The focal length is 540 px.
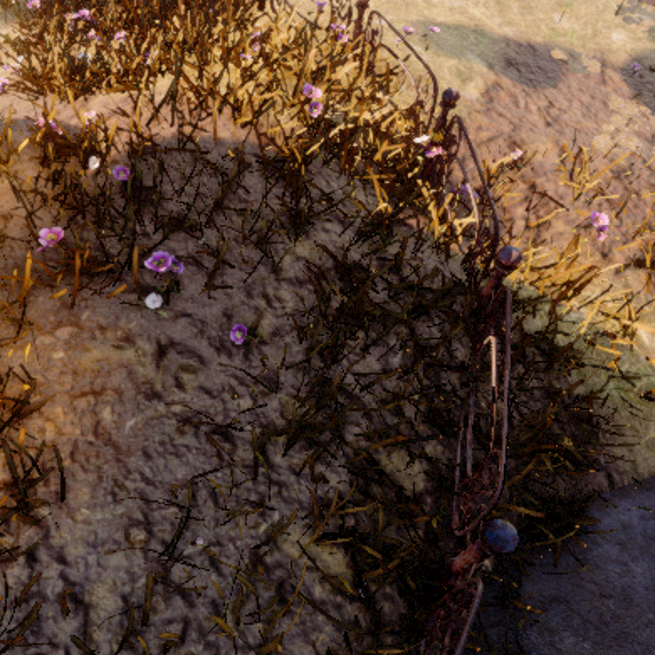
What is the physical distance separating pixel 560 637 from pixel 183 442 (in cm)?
287

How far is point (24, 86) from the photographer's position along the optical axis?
6.38m

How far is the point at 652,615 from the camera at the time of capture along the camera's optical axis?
391cm

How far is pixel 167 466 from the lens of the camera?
127 inches

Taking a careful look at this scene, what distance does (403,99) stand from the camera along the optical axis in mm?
6791

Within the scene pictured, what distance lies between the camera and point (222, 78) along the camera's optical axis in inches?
224

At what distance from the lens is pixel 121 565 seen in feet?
9.06

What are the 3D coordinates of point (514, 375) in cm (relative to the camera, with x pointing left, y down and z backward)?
(-139, 39, -427)

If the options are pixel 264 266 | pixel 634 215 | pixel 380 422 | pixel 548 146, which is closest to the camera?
pixel 380 422

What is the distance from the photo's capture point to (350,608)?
300 cm

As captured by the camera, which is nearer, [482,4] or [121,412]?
[121,412]

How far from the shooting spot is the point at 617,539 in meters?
4.22

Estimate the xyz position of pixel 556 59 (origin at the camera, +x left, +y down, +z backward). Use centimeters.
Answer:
(-319, -377, -842)

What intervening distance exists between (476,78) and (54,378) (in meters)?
6.50

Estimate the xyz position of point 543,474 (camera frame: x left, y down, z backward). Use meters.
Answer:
(-1.61, 1.14, -4.24)

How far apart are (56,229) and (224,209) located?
1.31m

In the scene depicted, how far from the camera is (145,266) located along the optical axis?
13.2ft

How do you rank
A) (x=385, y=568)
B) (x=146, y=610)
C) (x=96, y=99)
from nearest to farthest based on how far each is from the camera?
(x=146, y=610), (x=385, y=568), (x=96, y=99)

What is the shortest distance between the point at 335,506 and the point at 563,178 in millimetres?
4882

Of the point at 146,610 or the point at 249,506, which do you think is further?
the point at 249,506

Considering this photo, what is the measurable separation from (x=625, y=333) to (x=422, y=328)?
1.92 m

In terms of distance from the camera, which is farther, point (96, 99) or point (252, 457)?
point (96, 99)

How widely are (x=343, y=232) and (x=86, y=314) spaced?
2.18 meters
